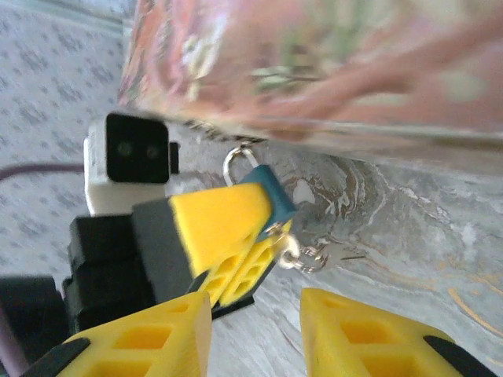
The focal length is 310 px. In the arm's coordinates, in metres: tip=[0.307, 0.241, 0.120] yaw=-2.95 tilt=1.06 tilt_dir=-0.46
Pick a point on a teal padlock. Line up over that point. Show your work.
Teal padlock: at (273, 198)
Going straight down, the gripper lands at: (421, 270)
Error right in the image: about -0.018 m
Error up in the image: about 0.034 m
Image right, in the arm's axes = (cos(yaw), sin(yaw)) = (cos(-2.95), sin(-2.95)) = (-0.982, -0.190)
Image up, in the arm's axes = (-sin(yaw), cos(yaw)) = (0.190, -0.982)
Move = error right * image right + error up * image up = -0.018 * (-0.982, -0.190) + 0.034 * (0.190, -0.982) = (0.024, -0.030) m
New position = tip + move = (0.307, 0.241) + (0.024, -0.030) = (0.331, 0.211) m
Length of the move = sqrt(0.024^2 + (-0.030)^2) = 0.038 m
Lined up already (within 0.02 m)? 0.038 >= 0.02, so no
